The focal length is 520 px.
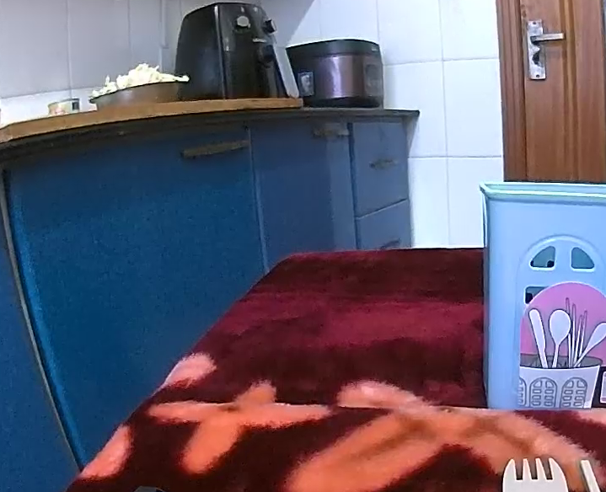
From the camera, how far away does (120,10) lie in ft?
3.958

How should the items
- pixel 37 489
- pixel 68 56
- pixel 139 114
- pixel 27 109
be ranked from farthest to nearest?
pixel 68 56 → pixel 27 109 → pixel 139 114 → pixel 37 489

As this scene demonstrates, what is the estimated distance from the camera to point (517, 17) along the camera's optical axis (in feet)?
4.271

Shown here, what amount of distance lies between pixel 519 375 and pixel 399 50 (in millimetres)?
1445

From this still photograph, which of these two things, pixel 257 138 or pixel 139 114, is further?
pixel 257 138

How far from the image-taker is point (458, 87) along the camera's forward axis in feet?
4.748

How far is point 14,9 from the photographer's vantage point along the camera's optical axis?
94.6cm

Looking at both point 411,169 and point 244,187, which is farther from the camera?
point 411,169

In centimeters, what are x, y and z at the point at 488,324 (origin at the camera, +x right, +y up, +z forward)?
(9.6, -4.0, 25.5)

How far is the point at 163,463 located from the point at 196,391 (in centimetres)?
8.2

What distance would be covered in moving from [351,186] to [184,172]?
1.831 ft

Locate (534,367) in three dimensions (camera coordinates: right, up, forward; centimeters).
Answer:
(11.6, -5.9, 23.7)

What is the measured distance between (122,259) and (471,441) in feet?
1.824

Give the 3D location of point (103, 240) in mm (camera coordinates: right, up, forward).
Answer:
(-257, 15, 637)

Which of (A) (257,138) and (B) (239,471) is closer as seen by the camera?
(B) (239,471)

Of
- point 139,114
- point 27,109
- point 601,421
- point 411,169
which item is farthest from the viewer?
point 411,169

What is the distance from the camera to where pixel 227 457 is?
23.0cm

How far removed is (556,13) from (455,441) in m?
1.423

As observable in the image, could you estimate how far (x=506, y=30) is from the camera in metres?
1.327

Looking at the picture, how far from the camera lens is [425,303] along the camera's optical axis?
397 mm

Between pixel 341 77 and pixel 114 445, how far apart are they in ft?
4.116

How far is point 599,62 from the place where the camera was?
121.8cm

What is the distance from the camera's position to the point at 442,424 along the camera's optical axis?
231 millimetres
